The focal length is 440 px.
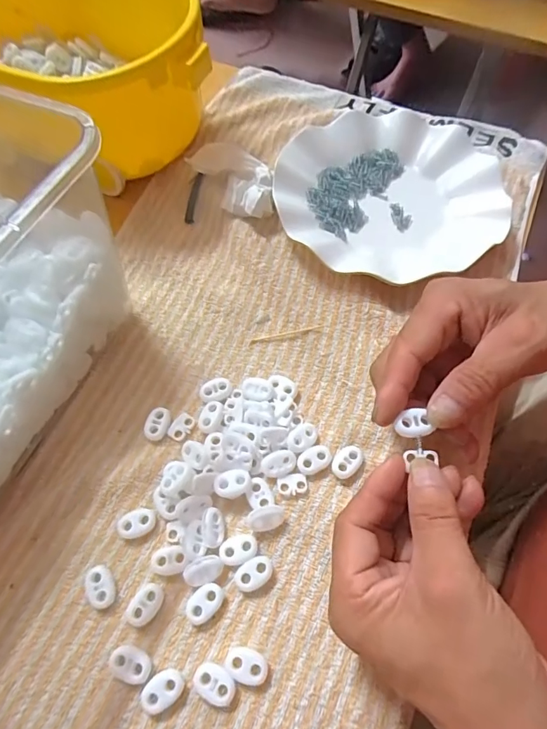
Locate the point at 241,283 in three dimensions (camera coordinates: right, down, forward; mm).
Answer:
(-25, -63, 347)

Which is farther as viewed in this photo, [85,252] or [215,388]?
[215,388]

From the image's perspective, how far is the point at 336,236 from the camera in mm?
357

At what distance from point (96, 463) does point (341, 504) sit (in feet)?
0.516

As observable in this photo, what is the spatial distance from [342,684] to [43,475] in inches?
8.28

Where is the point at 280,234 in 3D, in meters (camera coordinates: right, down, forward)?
(0.005, -0.107, 0.366)

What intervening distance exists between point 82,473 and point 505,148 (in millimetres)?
448

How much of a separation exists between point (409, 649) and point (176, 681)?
0.125 meters

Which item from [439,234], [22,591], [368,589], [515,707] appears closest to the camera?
[515,707]

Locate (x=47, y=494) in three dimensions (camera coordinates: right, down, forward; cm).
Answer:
(-14.0, 8.0, 27.5)

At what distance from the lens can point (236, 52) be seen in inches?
53.87

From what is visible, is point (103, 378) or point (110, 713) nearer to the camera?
point (110, 713)

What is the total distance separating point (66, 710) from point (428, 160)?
0.465m

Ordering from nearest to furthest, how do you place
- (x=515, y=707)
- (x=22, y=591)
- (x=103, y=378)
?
(x=515, y=707)
(x=22, y=591)
(x=103, y=378)

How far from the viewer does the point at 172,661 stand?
23.8 cm

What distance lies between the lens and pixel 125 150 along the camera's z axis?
1.178 feet

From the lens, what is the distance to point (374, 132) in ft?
1.309

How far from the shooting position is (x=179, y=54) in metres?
0.323

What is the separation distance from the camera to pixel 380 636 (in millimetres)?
189

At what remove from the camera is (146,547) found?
0.264 metres

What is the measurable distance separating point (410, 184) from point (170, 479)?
0.310m

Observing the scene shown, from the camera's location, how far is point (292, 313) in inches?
12.95

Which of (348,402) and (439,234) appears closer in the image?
(348,402)
